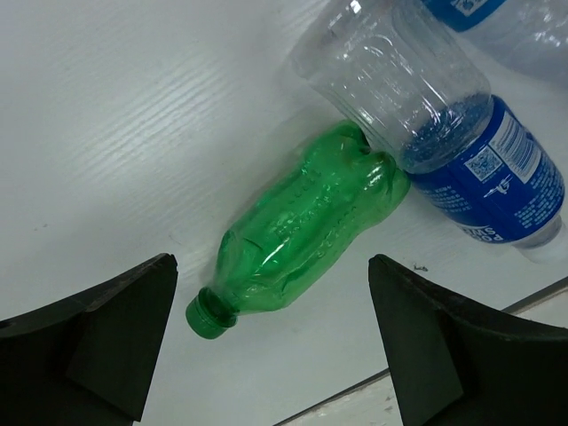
Checking: how far is the crumpled green plastic bottle located at (302, 231) from my camera right now? Measure in centimeters.

20.0 centimeters.

what is distance between the point at (98, 74) and the point at (58, 228)
Measure in centimeters.

10.5 centimeters.

What's the as-the-crow-flies distance from the crumpled green plastic bottle located at (302, 231) to the blue label located at (484, 173)? Measure in centimeters.

9.9 centimeters.

Would you say the point at (58, 228) or the blue label located at (484, 173) is farther from the camera?

The point at (58, 228).

How far does the camera sit from the point at (114, 30)? Measure in centimeters.

19.7 centimeters.

Which one's nearer, the point at (509, 203) or the point at (201, 331)?

The point at (509, 203).

Of the two, the point at (478, 252) and the point at (387, 160), which one is farther back?

The point at (478, 252).

Is the point at (98, 74) more distant from the camera than 9.9 centimeters?

Yes.

